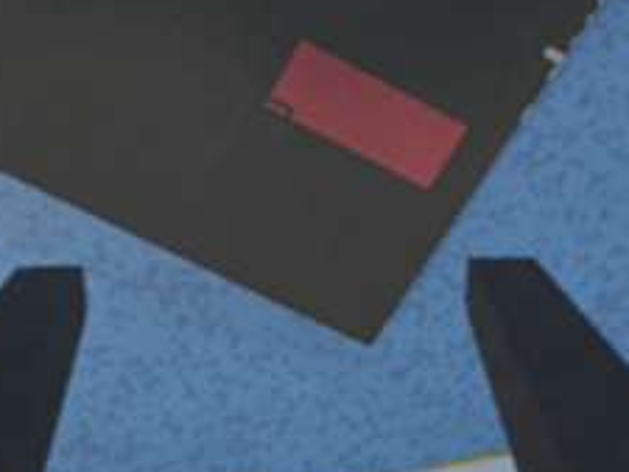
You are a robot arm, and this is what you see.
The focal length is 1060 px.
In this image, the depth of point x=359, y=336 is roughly 0.256 m.
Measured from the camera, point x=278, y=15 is 0.222 m away.
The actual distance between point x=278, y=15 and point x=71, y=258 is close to 0.080 m.
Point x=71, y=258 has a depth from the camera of 0.255 m.
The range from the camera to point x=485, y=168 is 0.239 m.
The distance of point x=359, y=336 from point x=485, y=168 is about 0.051 m.
